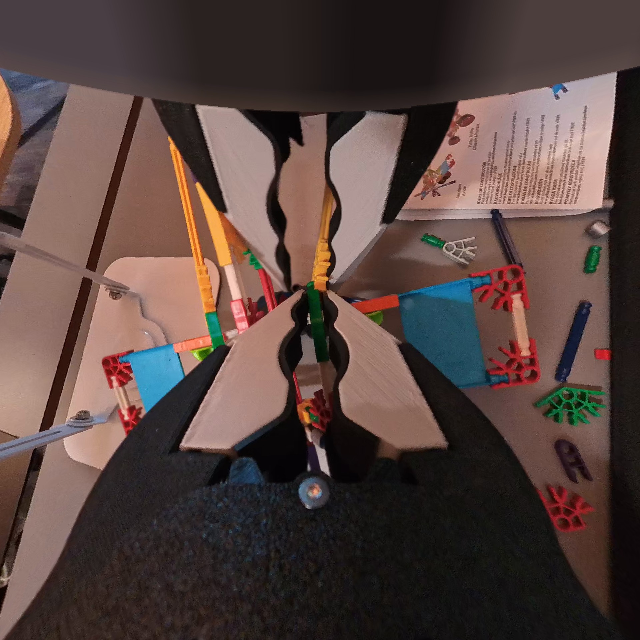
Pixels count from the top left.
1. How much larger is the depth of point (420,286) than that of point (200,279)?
6.2 centimeters.
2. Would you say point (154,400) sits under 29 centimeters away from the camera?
Yes.
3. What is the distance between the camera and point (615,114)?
18.9 centimeters.
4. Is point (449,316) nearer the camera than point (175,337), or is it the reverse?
Point (449,316).
